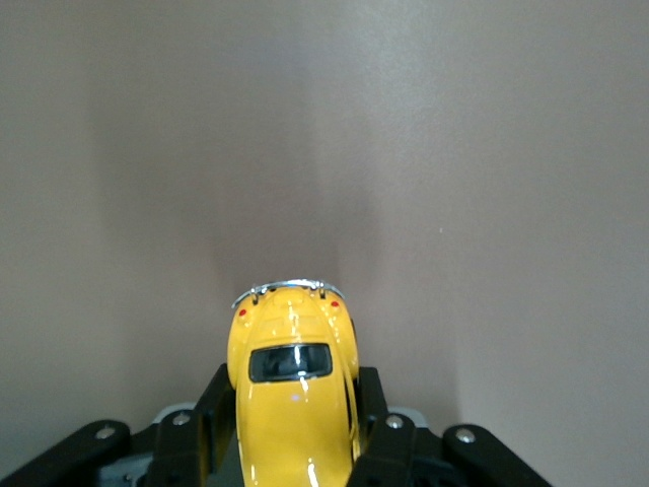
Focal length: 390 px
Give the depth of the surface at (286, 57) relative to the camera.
20.2 cm
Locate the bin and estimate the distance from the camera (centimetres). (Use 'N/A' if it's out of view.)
N/A
